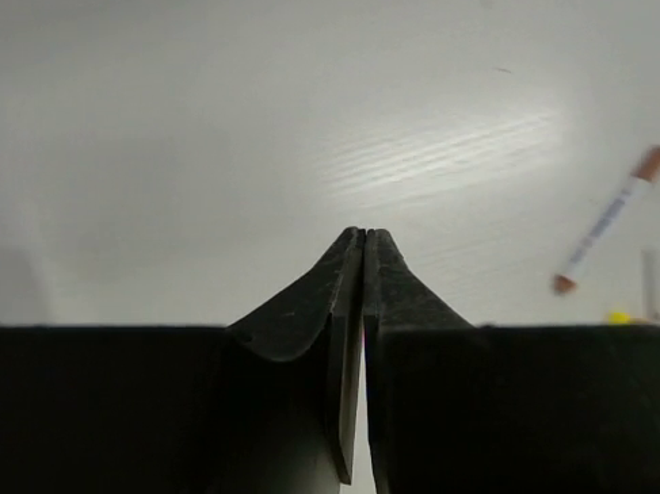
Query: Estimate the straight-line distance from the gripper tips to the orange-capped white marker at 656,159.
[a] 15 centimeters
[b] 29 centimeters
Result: b
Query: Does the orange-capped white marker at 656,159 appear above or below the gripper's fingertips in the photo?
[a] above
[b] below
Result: a
